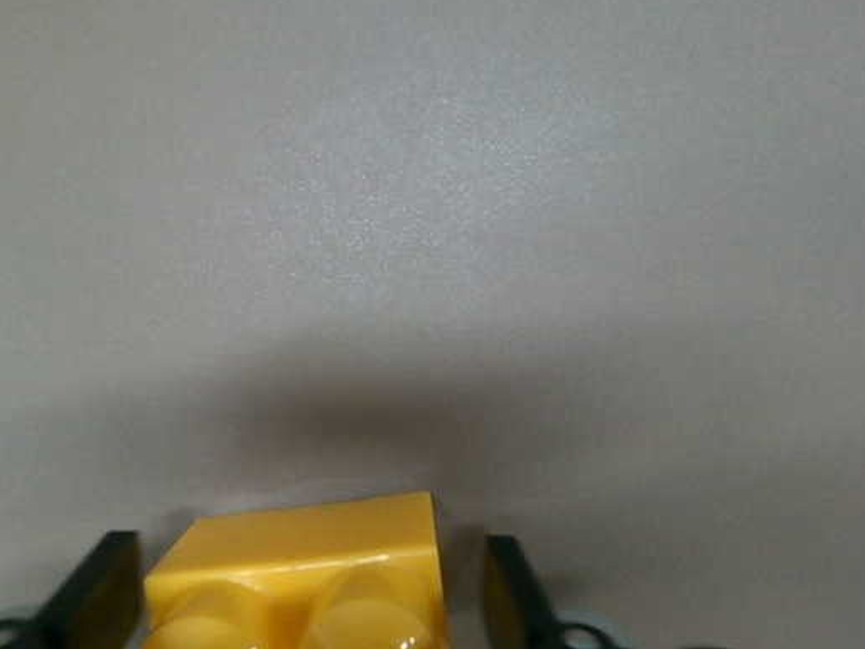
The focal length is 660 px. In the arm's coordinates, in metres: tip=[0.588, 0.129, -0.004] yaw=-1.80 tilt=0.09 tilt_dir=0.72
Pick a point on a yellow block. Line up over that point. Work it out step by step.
Yellow block: at (294, 604)
Where the gripper would land: (313, 554)
Gap right in the picture ~ 0.000 m
Gap up in the picture ~ 0.003 m
Picture right, in the arm's axes = (cos(yaw), sin(yaw)) = (cos(-1.80), sin(-1.80)) = (-0.227, -0.974)
Picture up, in the arm's axes = (-sin(yaw), cos(yaw)) = (0.974, -0.227)
Move = gap right * picture right + gap up * picture up = 0.000 * (-0.227, -0.974) + 0.003 * (0.974, -0.227) = (0.003, -0.001) m
Target = tip + move = (0.588, 0.129) + (0.003, -0.001) = (0.591, 0.128) m
Length of the move = sqrt(0.003**2 + (-0.001)**2) = 0.003 m
Already lined up (within 0.02 m)? 0.003 < 0.02, so yes
